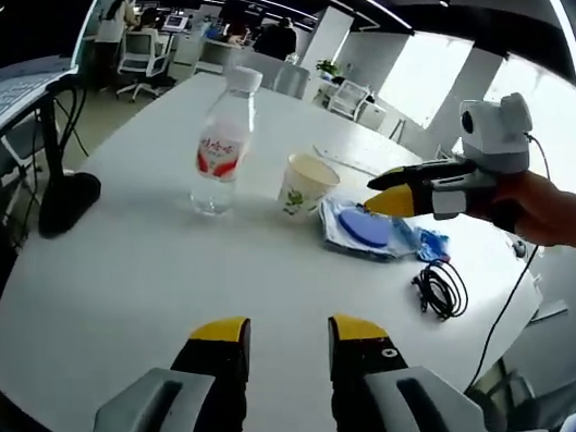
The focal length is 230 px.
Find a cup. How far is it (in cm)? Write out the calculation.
Pixel: (301, 175)
Opposite edges: (285, 170), (319, 201)
Size in pixels = √((319 - 285)² + (201 - 170)²) = 46 px
Physical size ≈ 5.8 cm
Depth = focal length × physical size / size in pixels = 230 × 5.8 / 46 = 29.0 cm
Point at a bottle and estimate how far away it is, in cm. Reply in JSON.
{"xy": [229, 130], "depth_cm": 20.1}
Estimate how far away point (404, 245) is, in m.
0.380
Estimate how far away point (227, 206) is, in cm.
27.9
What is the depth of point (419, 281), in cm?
32.2
